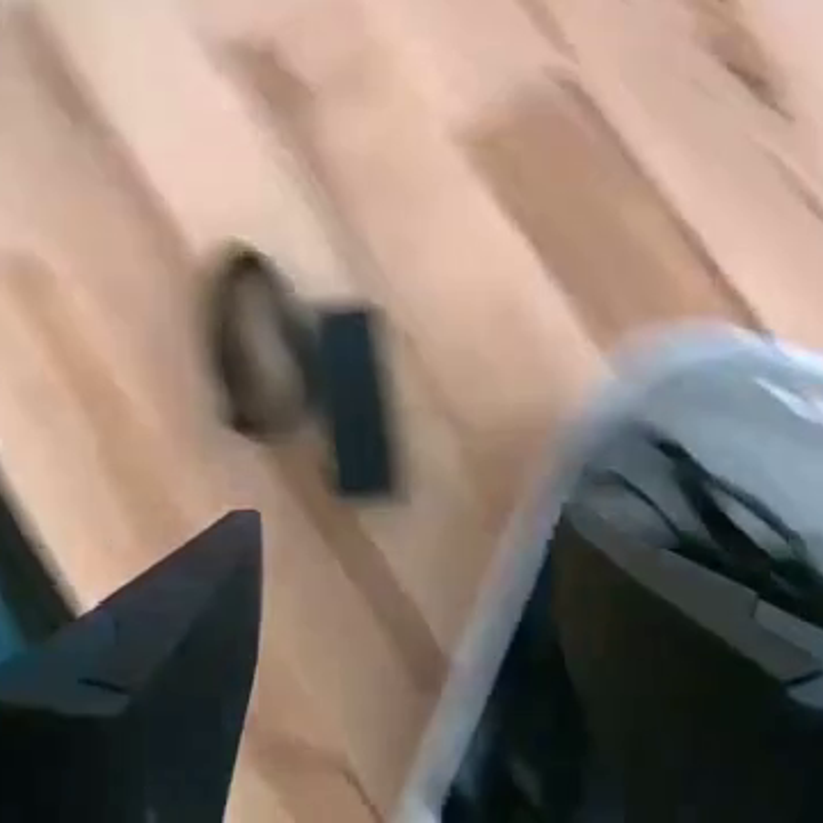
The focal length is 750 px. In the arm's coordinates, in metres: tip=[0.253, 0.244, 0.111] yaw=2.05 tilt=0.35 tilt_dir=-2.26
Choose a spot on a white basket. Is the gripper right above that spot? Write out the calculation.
White basket: pixel (789, 435)
Going straight down, the gripper lands at: (434, 459)
Offset right in the picture ≈ 0.104 m
Offset up in the picture ≈ 0.009 m
Picture right, in the arm's axes = (cos(yaw), sin(yaw)) = (cos(2.05), sin(2.05)) = (-0.461, 0.887)
Picture up, in the arm's axes = (-sin(yaw), cos(yaw)) = (-0.887, -0.461)
Move = offset right × picture right + offset up × picture up = 0.104 × (-0.461, 0.887) + 0.009 × (-0.887, -0.461) = (-0.056, 0.088) m
Goal = tip + move = (0.253, 0.244) + (-0.056, 0.088) = (0.197, 0.332) m
Distance to move = √((-0.056)² + 0.088²) = 0.104 m
Lined up (within 0.02 m)? 0.104 ≥ 0.02, so no
